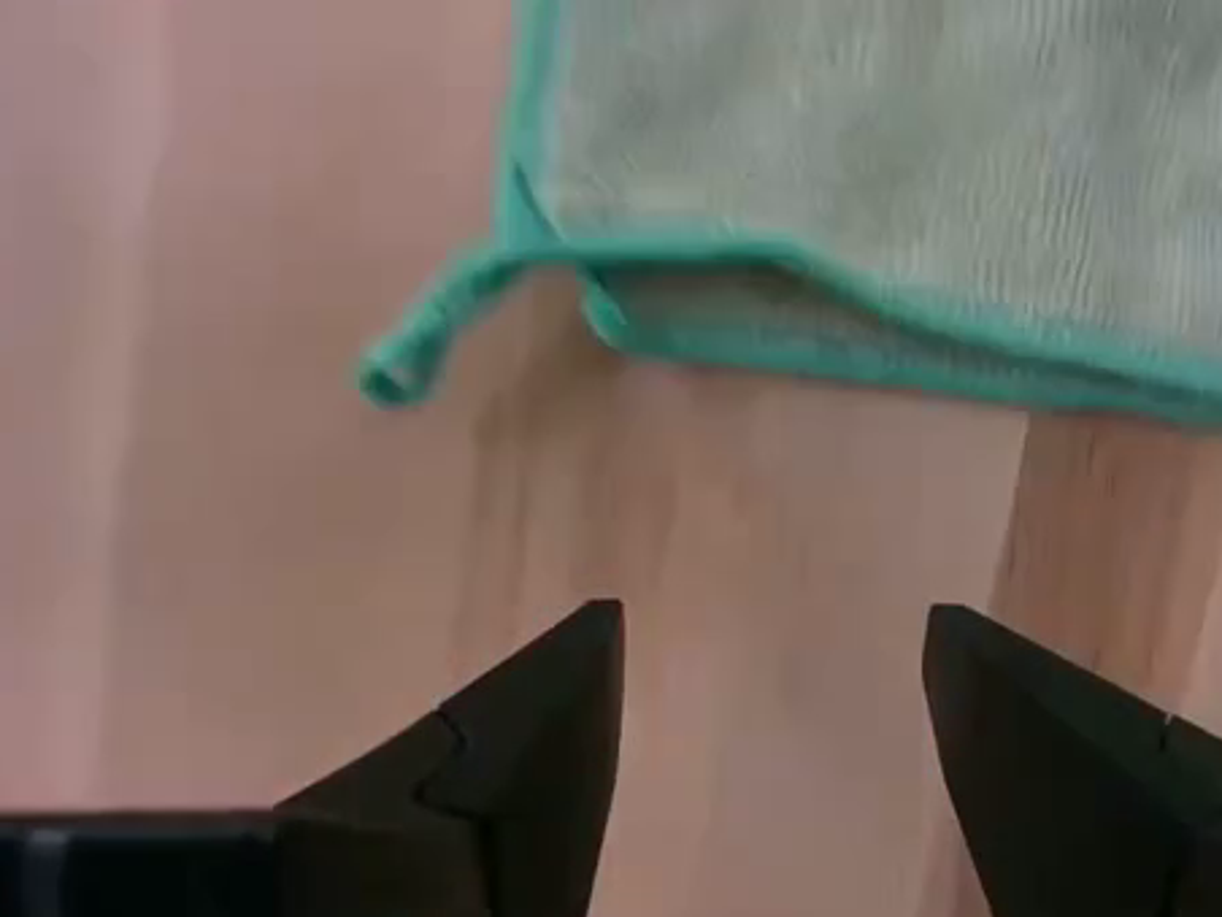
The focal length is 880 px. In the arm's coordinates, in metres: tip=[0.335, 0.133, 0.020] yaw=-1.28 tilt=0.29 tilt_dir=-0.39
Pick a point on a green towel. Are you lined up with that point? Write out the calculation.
Green towel: pixel (1196, 212)
Going straight down, the gripper lands at: (749, 600)
Gap right in the picture ~ 0.074 m
Gap up in the picture ~ 0.060 m
Picture right, in the arm's axes = (cos(yaw), sin(yaw)) = (cos(-1.28), sin(-1.28)) = (0.287, -0.958)
Picture up, in the arm's axes = (-sin(yaw), cos(yaw)) = (0.958, 0.287)
Move = gap right * picture right + gap up * picture up = 0.074 * (0.287, -0.958) + 0.060 * (0.958, 0.287) = (0.079, -0.054) m
Goal = tip + move = (0.335, 0.133) + (0.079, -0.054) = (0.414, 0.079) m
Distance to move = sqrt(0.079**2 + (-0.054)**2) = 0.096 m
Lined up (within 0.02 m)? 0.096 >= 0.02, so no
